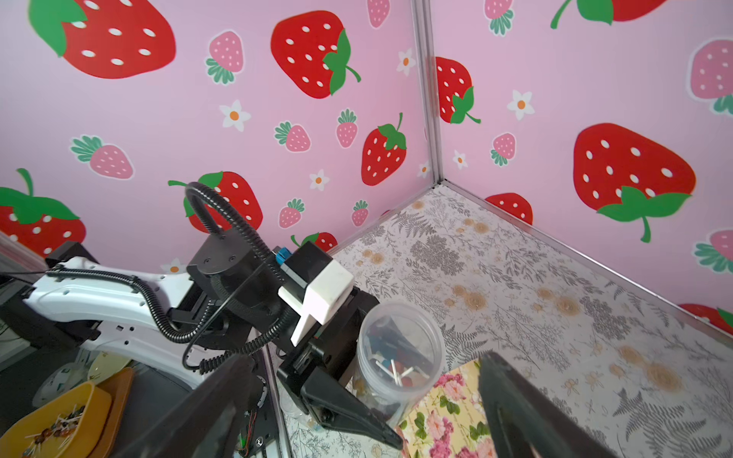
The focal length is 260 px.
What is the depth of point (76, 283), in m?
0.282
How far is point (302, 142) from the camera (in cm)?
68.4
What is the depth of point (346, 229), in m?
0.891
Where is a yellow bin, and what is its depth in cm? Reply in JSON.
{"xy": [87, 396], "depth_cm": 64.2}
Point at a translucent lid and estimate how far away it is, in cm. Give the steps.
Pixel: (388, 358)
Opposite edges: (358, 348), (444, 355)
Apparent size = √((444 - 358)² + (355 - 348)²) = 86 px
True size ≈ 6.0 cm
Depth = focal length · true size / apparent size = 260 · 6.0 / 86 = 18.1 cm
